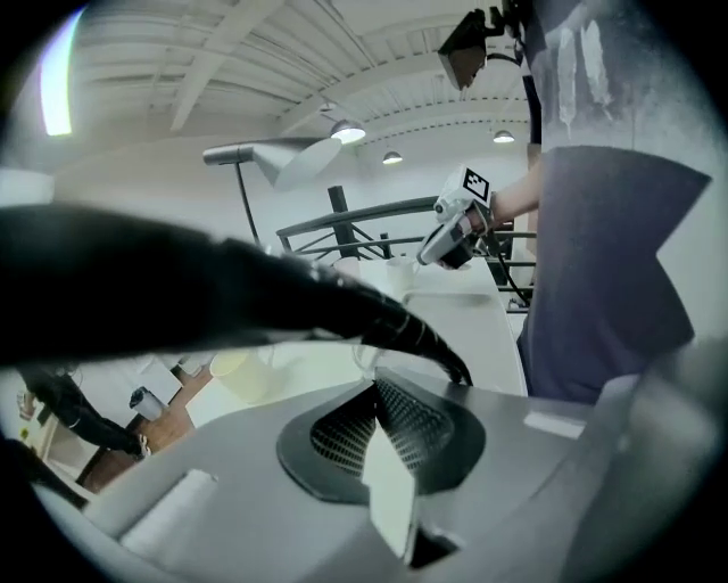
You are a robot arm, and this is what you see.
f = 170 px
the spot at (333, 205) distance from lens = 203.7 cm
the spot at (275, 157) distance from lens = 22.3 cm
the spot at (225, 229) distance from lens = 181.4 cm
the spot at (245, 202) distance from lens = 30.6 cm
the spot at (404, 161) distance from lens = 369.8 cm
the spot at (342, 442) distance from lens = 7.4 cm
